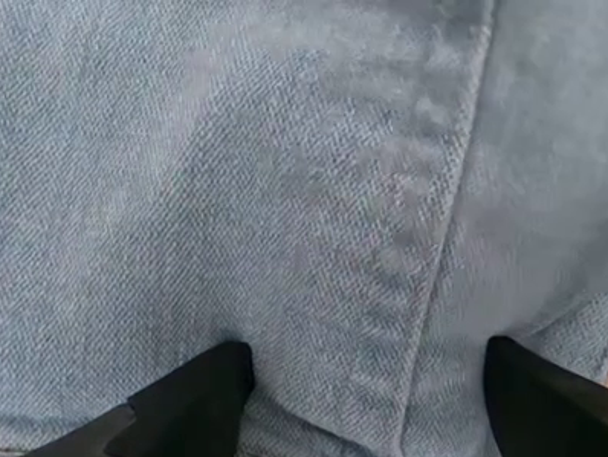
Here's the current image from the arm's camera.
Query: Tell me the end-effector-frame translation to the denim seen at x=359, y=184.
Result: 0.001 metres to the left / 0.037 metres up / 0.008 metres forward
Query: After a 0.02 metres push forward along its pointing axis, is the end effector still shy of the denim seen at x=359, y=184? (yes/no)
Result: no
